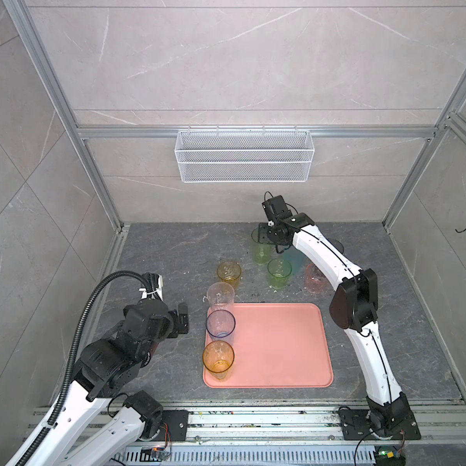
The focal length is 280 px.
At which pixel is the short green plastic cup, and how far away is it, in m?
(279, 271), 1.058 m
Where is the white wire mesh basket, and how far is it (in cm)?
(206, 161), 96.0 cm
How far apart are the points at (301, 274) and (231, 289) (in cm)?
32.5
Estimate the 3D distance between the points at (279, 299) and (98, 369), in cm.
66.5
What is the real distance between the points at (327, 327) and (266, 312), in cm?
20.5
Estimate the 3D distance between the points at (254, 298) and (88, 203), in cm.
71.4
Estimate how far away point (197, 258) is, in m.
1.121
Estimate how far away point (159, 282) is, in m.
0.614
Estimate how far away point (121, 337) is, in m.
0.493
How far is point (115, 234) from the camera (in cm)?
127.3
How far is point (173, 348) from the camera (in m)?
0.889
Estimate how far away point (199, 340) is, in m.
0.904
